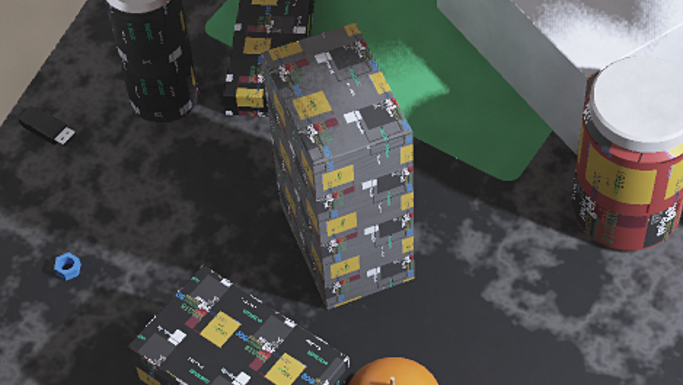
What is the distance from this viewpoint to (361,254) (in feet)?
3.420

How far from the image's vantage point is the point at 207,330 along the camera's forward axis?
3.285 ft

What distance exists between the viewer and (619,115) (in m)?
1.004

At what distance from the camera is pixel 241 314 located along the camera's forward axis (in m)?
1.007

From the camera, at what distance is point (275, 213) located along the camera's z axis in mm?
1132

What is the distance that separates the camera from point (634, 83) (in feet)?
3.342

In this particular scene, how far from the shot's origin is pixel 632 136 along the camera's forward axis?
99.4cm

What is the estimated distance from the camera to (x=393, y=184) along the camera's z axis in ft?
3.251

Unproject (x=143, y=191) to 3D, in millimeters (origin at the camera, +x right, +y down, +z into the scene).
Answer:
(-147, -1, 1148)

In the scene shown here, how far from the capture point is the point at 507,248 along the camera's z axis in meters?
1.106

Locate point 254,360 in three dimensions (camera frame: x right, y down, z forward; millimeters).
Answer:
(-55, 107, 987)
